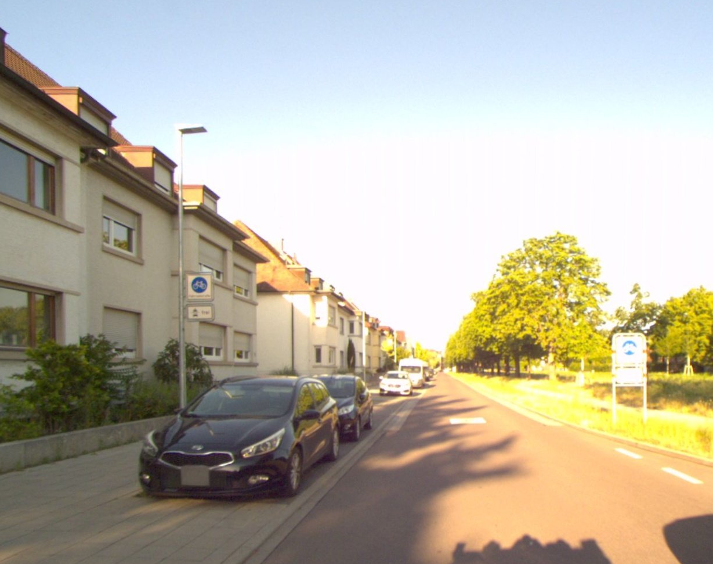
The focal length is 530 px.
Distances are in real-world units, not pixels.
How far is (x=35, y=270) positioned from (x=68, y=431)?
3.89 m

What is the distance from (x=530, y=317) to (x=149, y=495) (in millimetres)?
39065

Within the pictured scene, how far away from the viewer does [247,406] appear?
7313mm

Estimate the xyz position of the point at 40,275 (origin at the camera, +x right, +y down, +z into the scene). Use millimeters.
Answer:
(-6465, 1, 12567)

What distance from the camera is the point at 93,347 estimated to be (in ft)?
46.7

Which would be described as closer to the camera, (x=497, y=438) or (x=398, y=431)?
(x=497, y=438)

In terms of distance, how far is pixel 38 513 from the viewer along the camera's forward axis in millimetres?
6207

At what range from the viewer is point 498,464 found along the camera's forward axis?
8.12m

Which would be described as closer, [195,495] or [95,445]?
[195,495]

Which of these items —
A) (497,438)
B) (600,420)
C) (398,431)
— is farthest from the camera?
(398,431)

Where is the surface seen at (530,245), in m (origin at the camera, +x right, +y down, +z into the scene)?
(14.12, -2.82, 41.33)

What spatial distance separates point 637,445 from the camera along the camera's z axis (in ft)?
28.6

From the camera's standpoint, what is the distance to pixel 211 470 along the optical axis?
5798 mm

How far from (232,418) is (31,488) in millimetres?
2682

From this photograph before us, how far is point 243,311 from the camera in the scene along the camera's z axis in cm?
2568

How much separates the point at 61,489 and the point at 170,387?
7.30 metres

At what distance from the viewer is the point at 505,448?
31.9 ft

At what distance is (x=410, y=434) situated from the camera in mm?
13340

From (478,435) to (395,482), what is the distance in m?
4.83

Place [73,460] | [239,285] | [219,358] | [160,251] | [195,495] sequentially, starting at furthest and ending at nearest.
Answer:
1. [239,285]
2. [219,358]
3. [160,251]
4. [73,460]
5. [195,495]

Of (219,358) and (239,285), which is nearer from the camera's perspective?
(219,358)

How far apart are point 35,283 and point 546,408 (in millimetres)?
14449

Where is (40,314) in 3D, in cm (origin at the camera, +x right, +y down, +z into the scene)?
(-693, 88, 1326)
